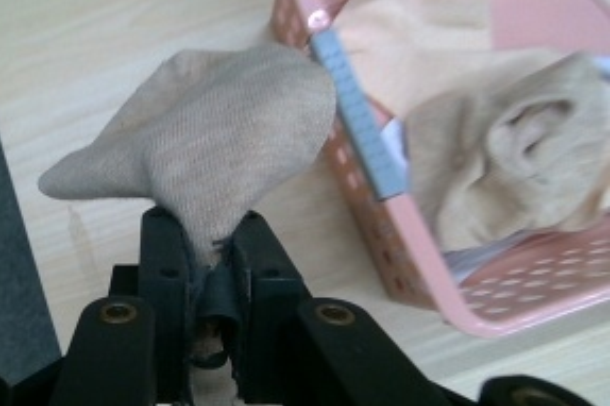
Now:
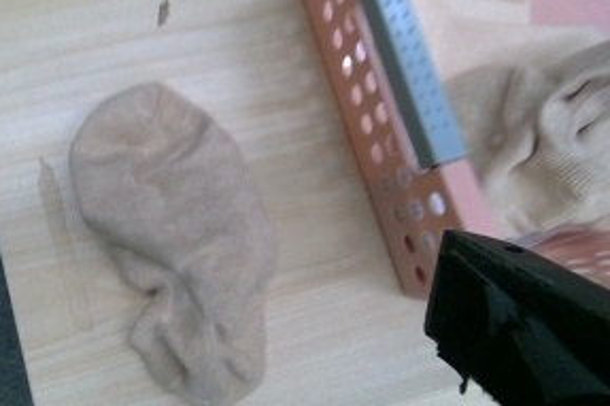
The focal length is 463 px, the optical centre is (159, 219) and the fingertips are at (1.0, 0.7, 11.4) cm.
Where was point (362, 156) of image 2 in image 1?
[343, 181]
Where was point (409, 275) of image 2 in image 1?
[391, 283]
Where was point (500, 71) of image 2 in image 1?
[456, 100]
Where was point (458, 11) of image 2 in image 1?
[422, 44]
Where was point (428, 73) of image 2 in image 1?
[370, 125]
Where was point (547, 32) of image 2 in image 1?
[503, 57]
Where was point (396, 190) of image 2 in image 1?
[370, 212]
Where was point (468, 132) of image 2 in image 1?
[435, 154]
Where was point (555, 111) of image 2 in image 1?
[499, 135]
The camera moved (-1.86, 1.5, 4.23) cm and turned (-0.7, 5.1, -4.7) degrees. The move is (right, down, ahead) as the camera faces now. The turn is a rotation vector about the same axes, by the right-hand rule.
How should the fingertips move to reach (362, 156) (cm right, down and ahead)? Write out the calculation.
In image 1: (343, 181)
Lens distortion: small
Without the rotation = (343, 181) rotated by (0.7, -5.1, 4.7) degrees = (300, 190)
Shift in x = 300 - 362 = -62 px
Pixels from centre = 300 - 159 = 141 px
Depth = (focal length * move right - pixels from centre * move ahead) / shift = (463 * (-1.86) - 141 * 4.23) / (-62) = (-861.18 - 596.43) / (-62) = -1457.61 / (-62) = 23.5 cm
Right of the camera = (x - centre x) * depth / focal length = (362 - 159) * 23.5 / 463 = 10.3 cm
Down from the camera = (y - centre y) * depth / focal length = (156 - 219) * 23.5 / 463 = -3.2 cm
From the fingertips = (right, down, depth) - fingertips = (10.3, -3.2, 23.5) - (1.0, 0.7, 11.4) = (9.3, -3.9, 12.1) cm
If I closed now, would that point be between the fingertips? no
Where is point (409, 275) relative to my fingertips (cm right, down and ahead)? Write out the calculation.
In image 1: (391, 283)
Lens distortion: small
Without the rotation = (391, 283) rotated by (0.7, -5.1, 4.7) degrees = (336, 291)
Shift in x = 336 - 409 = -73 px
Pixels from centre = 336 - 159 = 177 px
Depth = (focal length * move right - pixels from centre * move ahead) / shift = (463 * (-1.86) - 177 * 4.23) / (-73) = (-861.18 - 748.71) / (-73) = -1609.89 / (-73) = 22.1 cm
Right of the camera = (x - centre x) * depth / focal length = (409 - 159) * 22.1 / 463 = 11.9 cm
Down from the camera = (y - centre y) * depth / focal length = (275 - 219) * 22.1 / 463 = 2.7 cm
From the fingertips = (right, down, depth) - fingertips = (11.9, 2.7, 22.1) - (1.0, 0.7, 11.4) = (10.9, 2.0, 10.7) cm
If I closed now, would that point be between the fingertips? no
